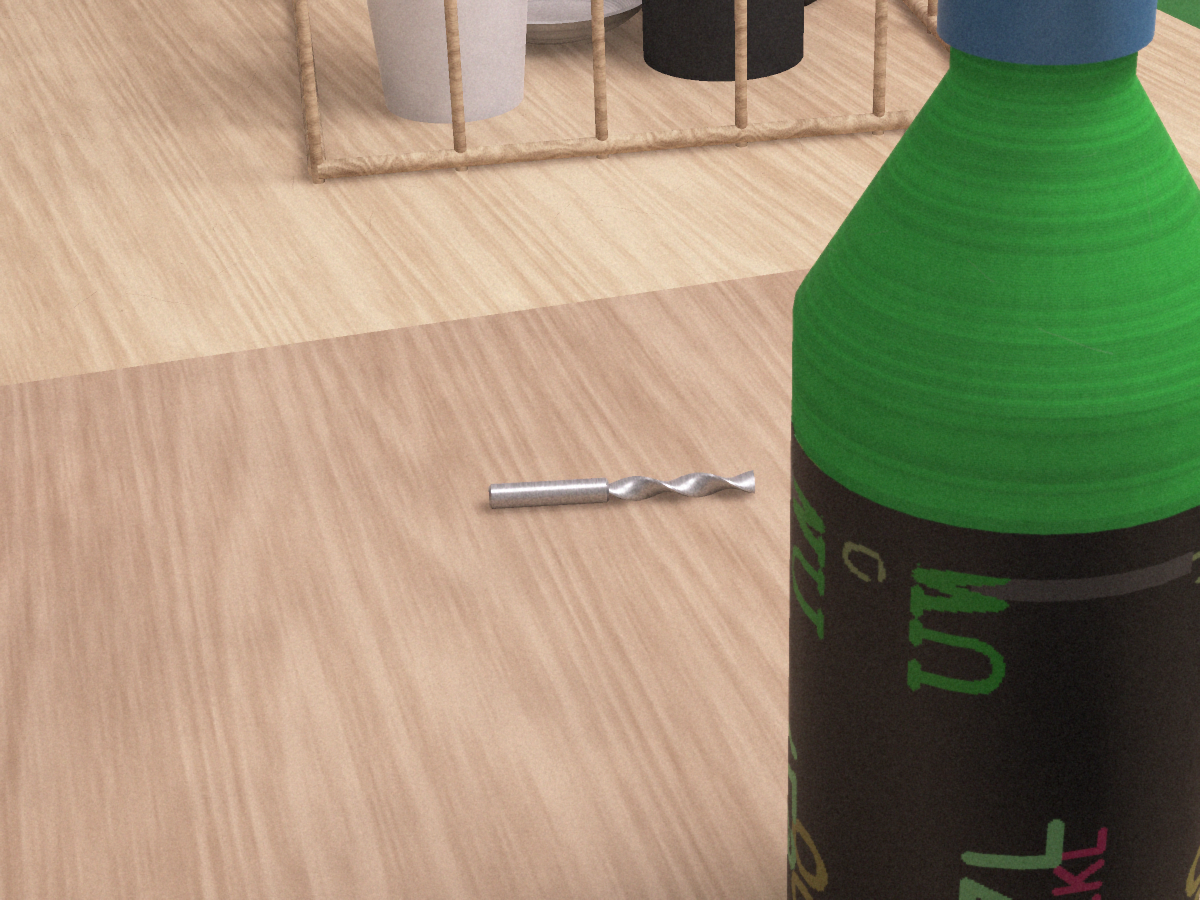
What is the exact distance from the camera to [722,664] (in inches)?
18.90

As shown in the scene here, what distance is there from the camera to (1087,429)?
303 millimetres

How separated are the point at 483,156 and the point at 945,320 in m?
0.446

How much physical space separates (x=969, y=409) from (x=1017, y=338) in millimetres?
12

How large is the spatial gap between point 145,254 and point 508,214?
11.4cm

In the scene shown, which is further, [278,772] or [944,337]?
[278,772]

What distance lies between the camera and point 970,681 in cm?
32.5

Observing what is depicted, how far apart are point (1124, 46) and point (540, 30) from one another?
54.7 centimetres

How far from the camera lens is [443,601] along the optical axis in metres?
0.506

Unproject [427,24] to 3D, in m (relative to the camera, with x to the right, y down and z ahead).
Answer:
(-0.059, -0.145, 0.759)

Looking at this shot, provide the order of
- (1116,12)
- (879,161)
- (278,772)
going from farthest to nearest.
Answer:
1. (879,161)
2. (278,772)
3. (1116,12)

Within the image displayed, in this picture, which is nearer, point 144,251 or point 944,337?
point 944,337

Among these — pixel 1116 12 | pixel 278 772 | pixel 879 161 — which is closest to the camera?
pixel 1116 12

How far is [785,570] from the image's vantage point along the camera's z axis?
513mm

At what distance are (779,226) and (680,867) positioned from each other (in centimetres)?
30.9

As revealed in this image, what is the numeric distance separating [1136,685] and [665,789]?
13.7 cm

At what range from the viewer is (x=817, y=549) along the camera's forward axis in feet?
1.104

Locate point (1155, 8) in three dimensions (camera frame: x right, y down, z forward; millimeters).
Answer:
(76, -60, 305)

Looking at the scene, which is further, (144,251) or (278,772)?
(144,251)

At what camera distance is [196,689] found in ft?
1.570

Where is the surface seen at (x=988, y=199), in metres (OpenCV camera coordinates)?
(0.053, -0.034, 0.305)

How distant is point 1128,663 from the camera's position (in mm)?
324

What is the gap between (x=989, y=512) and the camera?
31.1 cm
